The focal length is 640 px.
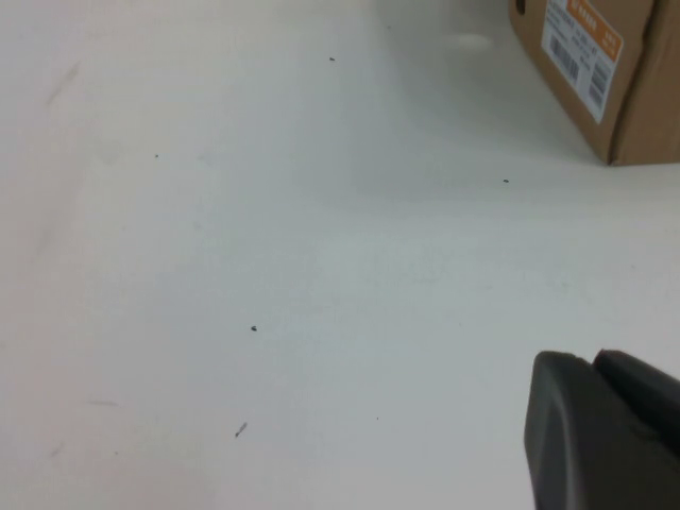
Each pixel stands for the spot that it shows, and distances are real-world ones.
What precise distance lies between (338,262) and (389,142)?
0.108m

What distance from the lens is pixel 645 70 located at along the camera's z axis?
11.88 inches

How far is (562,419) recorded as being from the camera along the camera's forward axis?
0.088m

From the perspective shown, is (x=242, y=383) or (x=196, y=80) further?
(x=196, y=80)

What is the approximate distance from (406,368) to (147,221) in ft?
0.531

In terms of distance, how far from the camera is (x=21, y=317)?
293mm

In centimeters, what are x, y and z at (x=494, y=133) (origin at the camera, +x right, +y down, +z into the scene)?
(9.4, -7.7, 38.0)

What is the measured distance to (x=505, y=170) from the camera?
0.351m

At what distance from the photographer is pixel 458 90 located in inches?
16.55

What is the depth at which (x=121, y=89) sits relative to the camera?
442 millimetres

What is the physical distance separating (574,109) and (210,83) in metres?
0.236

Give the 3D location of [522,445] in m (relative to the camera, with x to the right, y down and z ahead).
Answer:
(0.066, 0.064, 0.227)

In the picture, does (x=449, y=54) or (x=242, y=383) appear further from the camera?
(x=449, y=54)

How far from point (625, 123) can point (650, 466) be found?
0.940 feet

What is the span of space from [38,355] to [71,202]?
0.107 meters

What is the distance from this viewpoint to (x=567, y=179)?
0.343 m

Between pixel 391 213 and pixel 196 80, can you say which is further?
pixel 196 80

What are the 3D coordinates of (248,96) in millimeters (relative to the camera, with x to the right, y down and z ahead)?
(-58, -111, 427)

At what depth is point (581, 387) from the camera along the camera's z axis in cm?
9.5

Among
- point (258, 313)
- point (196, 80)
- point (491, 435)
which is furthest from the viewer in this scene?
point (196, 80)

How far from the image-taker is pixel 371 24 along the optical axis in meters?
0.504

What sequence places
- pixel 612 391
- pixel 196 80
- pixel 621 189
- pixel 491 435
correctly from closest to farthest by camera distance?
1. pixel 612 391
2. pixel 491 435
3. pixel 621 189
4. pixel 196 80

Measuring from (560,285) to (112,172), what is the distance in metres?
0.250
